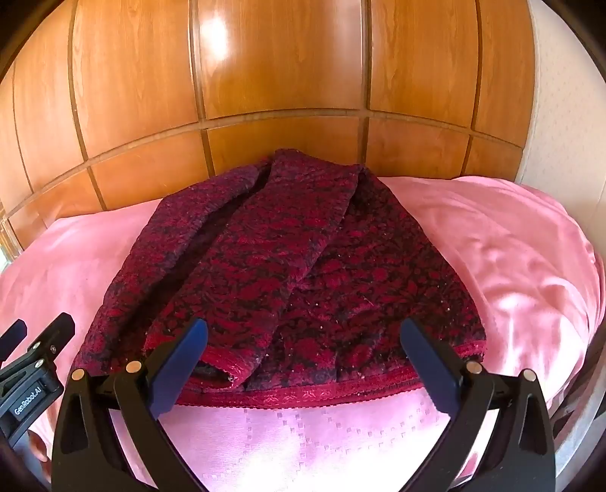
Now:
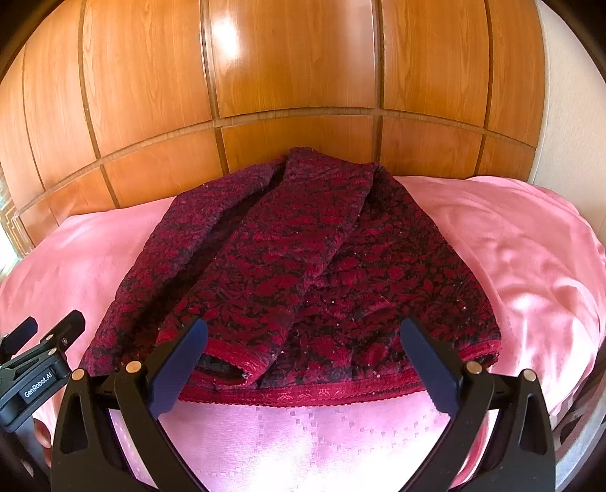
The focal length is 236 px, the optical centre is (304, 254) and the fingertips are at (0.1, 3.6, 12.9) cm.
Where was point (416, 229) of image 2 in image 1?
[400, 230]
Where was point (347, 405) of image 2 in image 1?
[333, 406]
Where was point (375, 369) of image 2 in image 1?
[360, 371]
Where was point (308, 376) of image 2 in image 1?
[293, 379]
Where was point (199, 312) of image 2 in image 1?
[184, 317]
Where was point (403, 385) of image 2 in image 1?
[388, 385]
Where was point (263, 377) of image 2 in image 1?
[249, 380]
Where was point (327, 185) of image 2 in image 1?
[312, 187]
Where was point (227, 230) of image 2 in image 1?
[212, 233]
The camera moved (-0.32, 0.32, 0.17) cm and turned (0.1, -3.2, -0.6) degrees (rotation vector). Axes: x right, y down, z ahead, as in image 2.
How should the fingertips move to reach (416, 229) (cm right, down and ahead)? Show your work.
In image 1: (400, 230)
Lens distortion: small
Without the rotation = (400, 230) rotated by (-0.1, 3.2, 0.6) degrees = (416, 231)
Shift in y = 231 - 229 = 2 px, too small to triangulate
Depth by eye ≈ 25.5 cm
Right of the camera ≈ 13.3 cm
Down from the camera ≈ -2.9 cm
From the fingertips = (right, down, depth) - fingertips = (13.3, -2.9, 25.5) - (0.1, 3.6, 12.9) = (13.2, -6.5, 12.6) cm
If I closed now, would that point be between the fingertips? no
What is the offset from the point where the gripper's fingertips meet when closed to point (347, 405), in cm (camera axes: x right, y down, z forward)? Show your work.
In image 1: (333, 406)
Lens distortion: too large to triangulate
Depth by eye ≈ 15.0 cm
Right of the camera ≈ 3.3 cm
Down from the camera ≈ 11.5 cm
From the fingertips = (right, down, depth) - fingertips = (3.3, 11.5, 15.0) - (0.1, 3.6, 12.9) = (3.2, 7.9, 2.1) cm
If I closed now, would that point be between the fingertips? no
